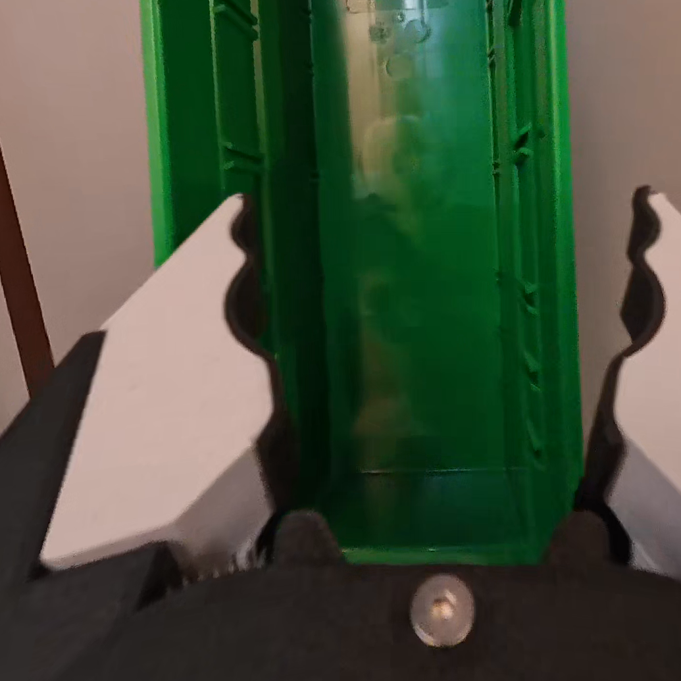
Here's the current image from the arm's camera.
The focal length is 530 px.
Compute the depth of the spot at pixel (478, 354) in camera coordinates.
8.3 inches

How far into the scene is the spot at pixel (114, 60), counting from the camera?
11.7 inches

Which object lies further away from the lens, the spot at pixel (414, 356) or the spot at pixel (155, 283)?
The spot at pixel (414, 356)

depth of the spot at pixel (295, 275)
7.9 inches

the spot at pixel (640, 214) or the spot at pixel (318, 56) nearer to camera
The spot at pixel (640, 214)

